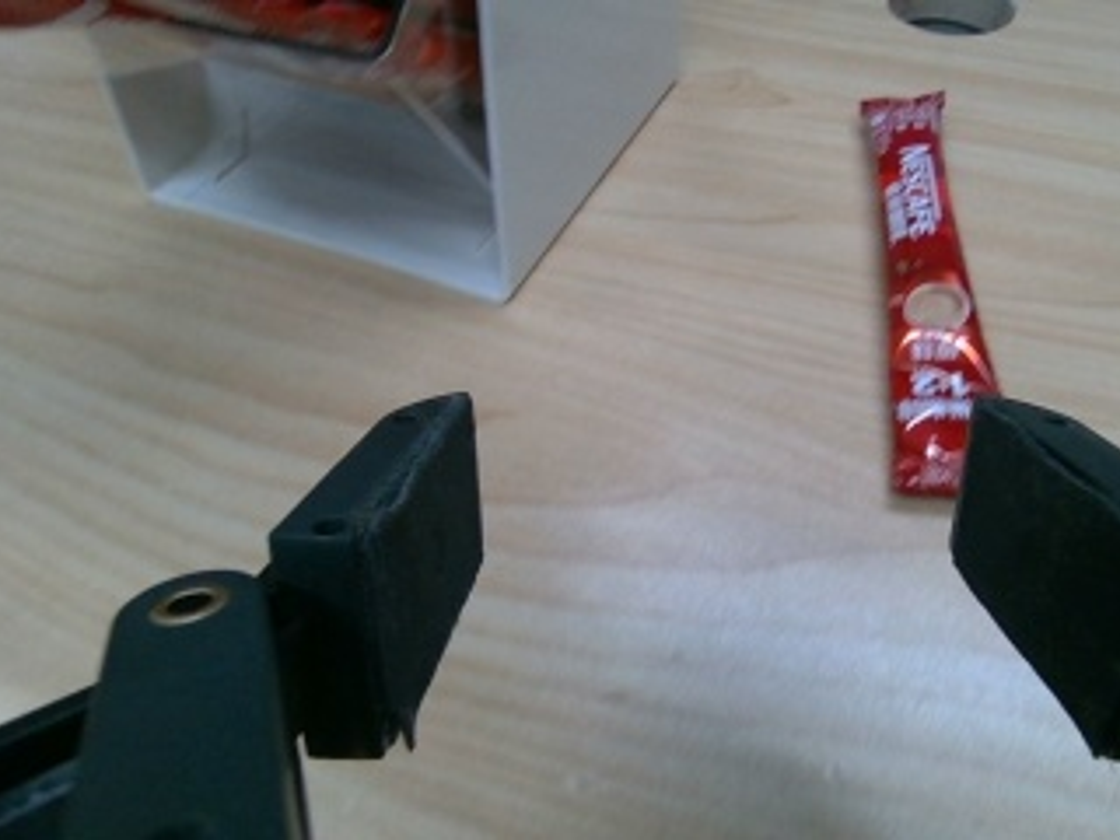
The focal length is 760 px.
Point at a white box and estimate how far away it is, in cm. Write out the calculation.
Position in the image: (299, 155)
Opposite edges: (131, 150), (621, 150)
Size in pixels = 621 - 131 = 490 px
True size ~ 15.5 cm
Distance = focal length * true size / size in pixels = 760 * 15.5 / 490 = 24.0 cm
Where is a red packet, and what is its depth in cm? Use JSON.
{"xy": [939, 351], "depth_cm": 18.5}
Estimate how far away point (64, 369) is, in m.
0.203
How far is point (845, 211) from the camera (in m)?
0.231
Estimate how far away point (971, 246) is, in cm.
22.0
